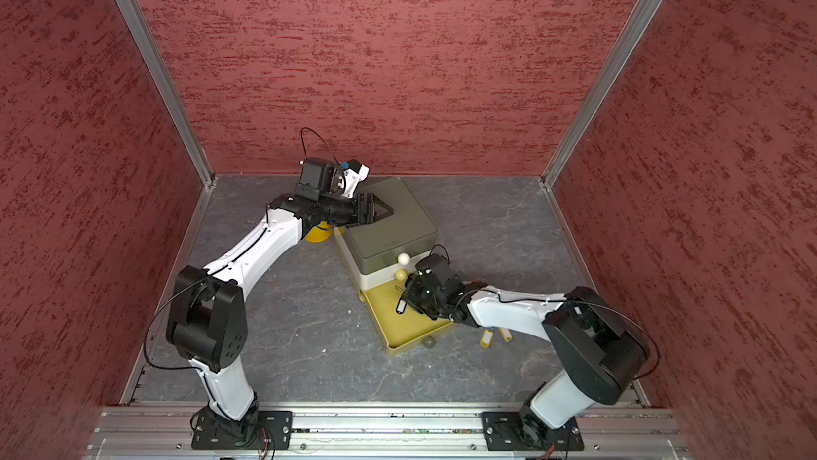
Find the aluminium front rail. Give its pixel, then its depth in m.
(115, 431), 0.767 m
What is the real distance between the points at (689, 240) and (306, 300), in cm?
86.9
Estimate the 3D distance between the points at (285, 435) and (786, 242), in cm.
95.2
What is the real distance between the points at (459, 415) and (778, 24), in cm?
91.1
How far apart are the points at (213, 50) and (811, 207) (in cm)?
120.4
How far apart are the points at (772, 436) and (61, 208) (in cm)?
129.9
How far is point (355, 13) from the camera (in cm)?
84.7
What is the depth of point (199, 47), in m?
0.919
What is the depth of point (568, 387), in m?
0.539
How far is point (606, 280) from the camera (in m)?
0.983
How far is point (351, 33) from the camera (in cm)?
88.2
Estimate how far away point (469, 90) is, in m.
1.007
